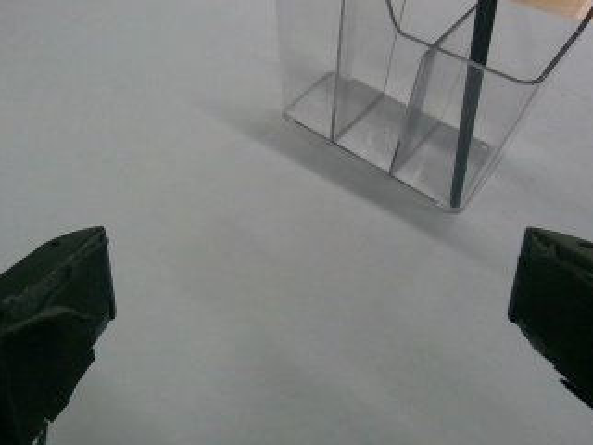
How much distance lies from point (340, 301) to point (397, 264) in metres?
0.036

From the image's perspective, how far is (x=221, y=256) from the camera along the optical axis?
209mm

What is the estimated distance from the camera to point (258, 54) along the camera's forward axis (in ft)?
0.979

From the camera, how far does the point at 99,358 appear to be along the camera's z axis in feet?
0.595

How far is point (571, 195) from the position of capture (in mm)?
228

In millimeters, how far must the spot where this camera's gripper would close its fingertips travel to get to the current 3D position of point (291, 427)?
94

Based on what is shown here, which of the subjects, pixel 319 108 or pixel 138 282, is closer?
pixel 138 282

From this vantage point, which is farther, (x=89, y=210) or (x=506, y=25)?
(x=89, y=210)

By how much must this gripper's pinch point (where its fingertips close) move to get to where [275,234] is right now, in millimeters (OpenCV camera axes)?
(-13, -2, 104)

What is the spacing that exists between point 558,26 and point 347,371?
17.6 centimetres

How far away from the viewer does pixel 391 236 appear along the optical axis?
21.5 centimetres

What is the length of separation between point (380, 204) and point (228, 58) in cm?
16.5

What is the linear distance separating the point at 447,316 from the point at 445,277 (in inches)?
0.78

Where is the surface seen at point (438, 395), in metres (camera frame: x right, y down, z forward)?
(0.060, 0.074, 0.174)

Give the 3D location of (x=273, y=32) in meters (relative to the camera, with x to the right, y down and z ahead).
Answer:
(-0.018, -0.148, 0.313)

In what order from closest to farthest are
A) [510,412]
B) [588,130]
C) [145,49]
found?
[510,412], [588,130], [145,49]

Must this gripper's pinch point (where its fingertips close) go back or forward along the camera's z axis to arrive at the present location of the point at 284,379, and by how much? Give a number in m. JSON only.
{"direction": "forward", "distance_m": 0.064}

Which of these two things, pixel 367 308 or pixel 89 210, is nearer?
pixel 367 308

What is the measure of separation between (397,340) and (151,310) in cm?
11.8

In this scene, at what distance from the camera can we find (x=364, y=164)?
0.240 meters

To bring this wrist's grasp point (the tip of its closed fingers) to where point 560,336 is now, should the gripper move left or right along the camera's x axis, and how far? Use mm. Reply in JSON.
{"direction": "right", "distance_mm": 48}

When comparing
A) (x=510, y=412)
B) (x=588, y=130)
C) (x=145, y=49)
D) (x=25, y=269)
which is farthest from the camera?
(x=145, y=49)

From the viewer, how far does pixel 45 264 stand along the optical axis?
0.069m

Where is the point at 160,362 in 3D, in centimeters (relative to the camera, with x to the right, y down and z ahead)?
(-6.3, 6.4, 18.1)

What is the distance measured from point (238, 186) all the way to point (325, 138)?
6.2 centimetres

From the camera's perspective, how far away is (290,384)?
176mm

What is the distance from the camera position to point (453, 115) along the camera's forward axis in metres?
0.177
